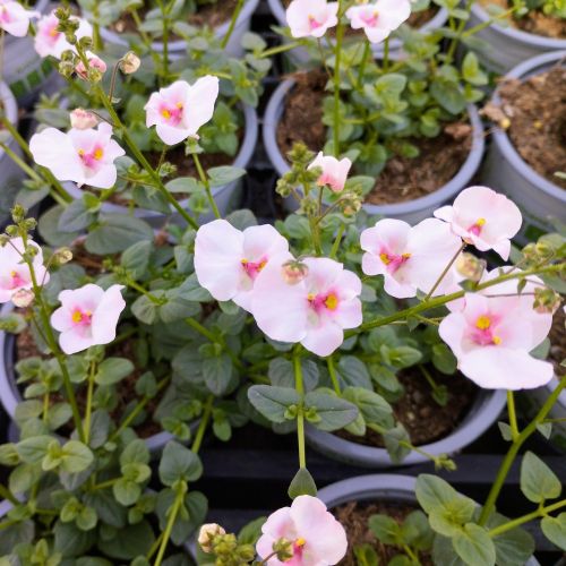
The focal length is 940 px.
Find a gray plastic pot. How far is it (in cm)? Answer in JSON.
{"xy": [387, 211], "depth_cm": 44.0}
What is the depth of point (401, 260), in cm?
30.8
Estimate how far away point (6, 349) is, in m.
0.430
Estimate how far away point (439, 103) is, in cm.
48.3
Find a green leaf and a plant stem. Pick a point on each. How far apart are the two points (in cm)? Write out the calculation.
Green leaf: at (538, 479), depth ~ 33.1 cm
Plant stem: at (300, 409), depth ~ 32.0 cm
Difference in the image plane ~ 8.8 cm
Depth difference = 33.1 - 32.0 = 1.1 cm
Straight-line distance = sqrt(difference in the image plane**2 + depth difference**2) = sqrt(8.8**2 + 1.1**2) = 8.9 cm
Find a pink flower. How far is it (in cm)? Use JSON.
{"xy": [496, 343], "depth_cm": 27.5}
